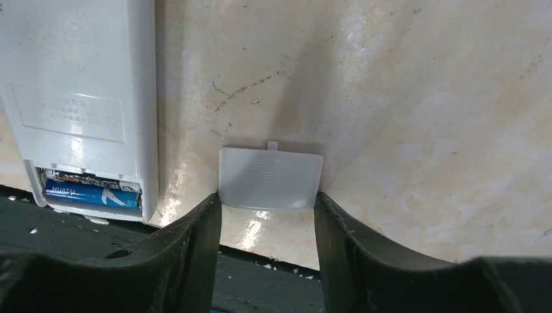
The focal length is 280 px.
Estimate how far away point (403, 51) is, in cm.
11.0
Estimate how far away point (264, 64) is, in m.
0.113
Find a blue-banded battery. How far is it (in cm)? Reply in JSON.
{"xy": [86, 193], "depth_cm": 13.3}
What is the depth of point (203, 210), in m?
0.110
